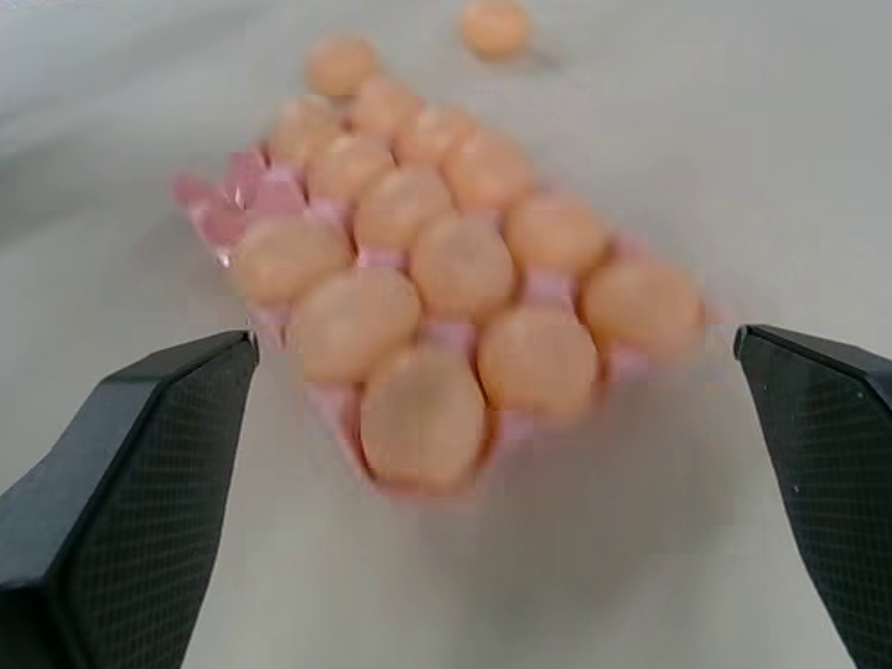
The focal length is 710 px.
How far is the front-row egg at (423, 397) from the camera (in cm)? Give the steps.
Actual span ≈ 4.4 cm
Edge pixels: (423, 345), (423, 486)
Span in pixels = 486 − 345 = 141 px
Depth = focal length × actual span ÷ span in pixels = 710 × 4.4 ÷ 141 = 22.2 cm
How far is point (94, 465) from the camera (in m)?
0.063
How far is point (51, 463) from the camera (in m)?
0.064
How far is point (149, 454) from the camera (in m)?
0.068
